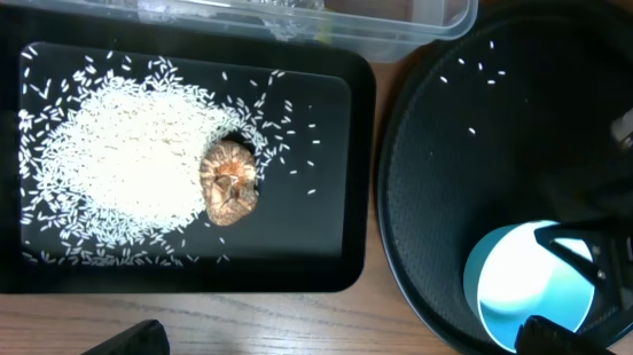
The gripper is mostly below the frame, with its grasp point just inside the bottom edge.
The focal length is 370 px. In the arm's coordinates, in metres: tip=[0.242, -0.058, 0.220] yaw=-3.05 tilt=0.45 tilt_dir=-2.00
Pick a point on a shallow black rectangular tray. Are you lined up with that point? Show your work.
Shallow black rectangular tray: at (296, 245)
Where the gripper would land: (280, 227)
Error right in the image: about 0.014 m
Error up in the image: about -0.016 m
Image right, in the arm's axes = (cos(yaw), sin(yaw)) = (cos(-3.05), sin(-3.05)) = (-0.996, -0.091)
Image up, in the arm's axes = (-sin(yaw), cos(yaw)) = (0.091, -0.996)
Move = error right * image right + error up * image up = 0.014 * (-0.996, -0.091) + (-0.016) * (0.091, -0.996) = (-0.015, 0.015) m
Goal = tip + move = (0.242, -0.058) + (-0.015, 0.015) = (0.227, -0.043) m
Distance to move = sqrt((-0.015)^2 + 0.015^2) = 0.021 m
Lined up (within 0.02 m)? 0.021 >= 0.02, so no
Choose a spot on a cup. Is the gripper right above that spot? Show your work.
Cup: at (520, 282)
Where the gripper would land: (280, 227)
Error right in the image: about 0.231 m
Error up in the image: about -0.058 m
Image right, in the arm's axes = (cos(yaw), sin(yaw)) = (cos(-3.05), sin(-3.05)) = (-0.996, -0.091)
Image up, in the arm's axes = (-sin(yaw), cos(yaw)) = (0.091, -0.996)
Move = error right * image right + error up * image up = 0.231 * (-0.996, -0.091) + (-0.058) * (0.091, -0.996) = (-0.235, 0.037) m
Goal = tip + move = (0.242, -0.058) + (-0.235, 0.037) = (0.007, -0.021) m
Distance to move = sqrt((-0.235)^2 + 0.037^2) = 0.238 m
Lined up (within 0.02 m)? 0.238 >= 0.02, so no
